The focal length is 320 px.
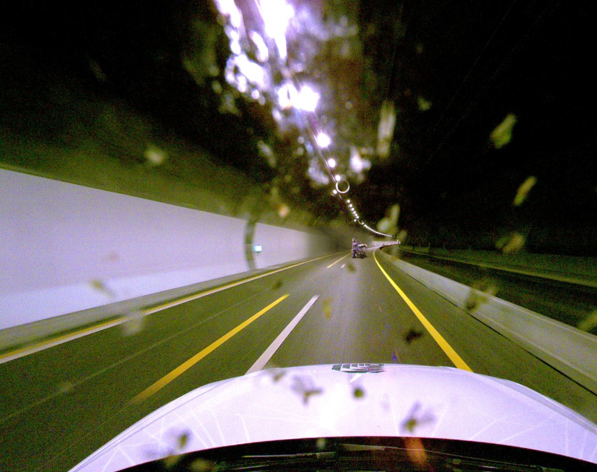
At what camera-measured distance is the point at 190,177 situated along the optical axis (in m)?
12.7

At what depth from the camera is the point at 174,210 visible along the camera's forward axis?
12.7 m

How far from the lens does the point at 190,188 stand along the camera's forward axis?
42.8ft

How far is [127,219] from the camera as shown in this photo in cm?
1050

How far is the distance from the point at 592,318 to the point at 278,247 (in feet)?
75.9

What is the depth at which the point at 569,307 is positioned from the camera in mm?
6292

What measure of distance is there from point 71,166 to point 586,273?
58.2 feet

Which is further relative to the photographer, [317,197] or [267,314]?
[317,197]

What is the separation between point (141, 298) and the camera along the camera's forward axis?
32.8 feet

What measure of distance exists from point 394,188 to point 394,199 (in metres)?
8.45

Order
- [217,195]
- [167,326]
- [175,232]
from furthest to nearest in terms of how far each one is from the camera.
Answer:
[217,195] > [175,232] > [167,326]

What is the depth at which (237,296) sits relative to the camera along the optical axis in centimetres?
1004

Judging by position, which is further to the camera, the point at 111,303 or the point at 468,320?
the point at 111,303

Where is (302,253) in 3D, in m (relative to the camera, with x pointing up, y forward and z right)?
(-1.91, 36.22, 0.75)

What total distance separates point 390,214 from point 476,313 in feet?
191

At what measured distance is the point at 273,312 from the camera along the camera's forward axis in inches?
288

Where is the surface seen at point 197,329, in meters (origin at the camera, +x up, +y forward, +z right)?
(-1.68, 6.13, -1.76)

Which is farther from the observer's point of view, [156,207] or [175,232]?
[175,232]

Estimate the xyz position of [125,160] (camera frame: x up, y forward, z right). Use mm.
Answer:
(2015, 9658, -4558)

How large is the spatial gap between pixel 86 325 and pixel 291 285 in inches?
248

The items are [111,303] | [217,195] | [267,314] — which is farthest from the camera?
[217,195]

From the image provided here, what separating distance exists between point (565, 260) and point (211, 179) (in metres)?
16.4

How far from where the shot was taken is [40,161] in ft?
25.2
